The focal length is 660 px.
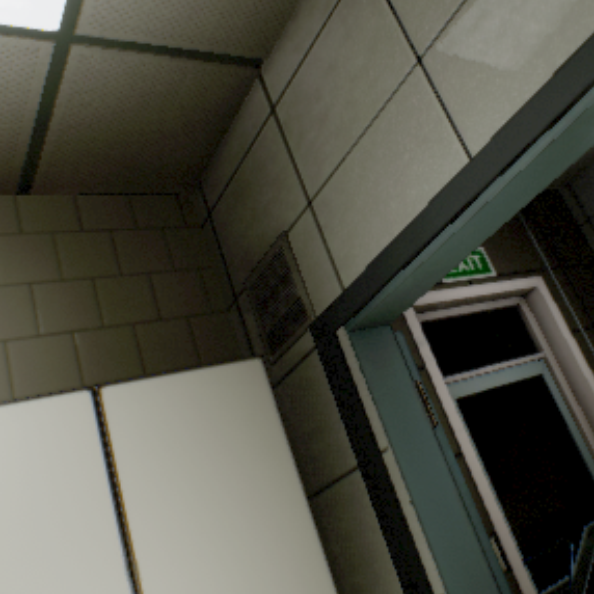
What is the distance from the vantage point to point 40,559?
205cm

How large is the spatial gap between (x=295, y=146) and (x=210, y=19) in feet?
1.91

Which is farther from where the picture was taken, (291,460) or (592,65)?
(291,460)

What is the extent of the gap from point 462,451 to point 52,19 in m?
2.75

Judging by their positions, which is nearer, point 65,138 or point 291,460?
point 291,460

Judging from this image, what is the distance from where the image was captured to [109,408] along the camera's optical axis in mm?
2310

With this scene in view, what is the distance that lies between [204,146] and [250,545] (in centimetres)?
184

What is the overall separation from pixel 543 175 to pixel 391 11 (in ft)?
2.57

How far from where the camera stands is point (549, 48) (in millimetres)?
1595

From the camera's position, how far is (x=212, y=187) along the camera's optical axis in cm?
342

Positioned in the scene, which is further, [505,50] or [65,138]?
[65,138]

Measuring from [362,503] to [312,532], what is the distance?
10.3 inches

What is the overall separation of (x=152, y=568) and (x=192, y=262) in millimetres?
1625

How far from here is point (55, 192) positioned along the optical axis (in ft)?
10.7

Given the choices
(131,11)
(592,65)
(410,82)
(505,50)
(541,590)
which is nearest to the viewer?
(592,65)

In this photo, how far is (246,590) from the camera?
222 cm

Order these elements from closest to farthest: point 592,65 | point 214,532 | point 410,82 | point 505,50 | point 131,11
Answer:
point 592,65, point 505,50, point 410,82, point 214,532, point 131,11

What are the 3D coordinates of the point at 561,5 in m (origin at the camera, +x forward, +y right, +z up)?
(1.55, 0.68, 0.75)

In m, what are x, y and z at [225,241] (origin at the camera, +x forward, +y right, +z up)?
(3.35, -0.33, 0.29)

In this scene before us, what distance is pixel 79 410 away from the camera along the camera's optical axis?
2.27 meters

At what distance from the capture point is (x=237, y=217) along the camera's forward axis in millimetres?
3212

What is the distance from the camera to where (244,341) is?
3273 mm

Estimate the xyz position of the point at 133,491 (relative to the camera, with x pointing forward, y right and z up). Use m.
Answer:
(2.22, -0.47, -0.57)
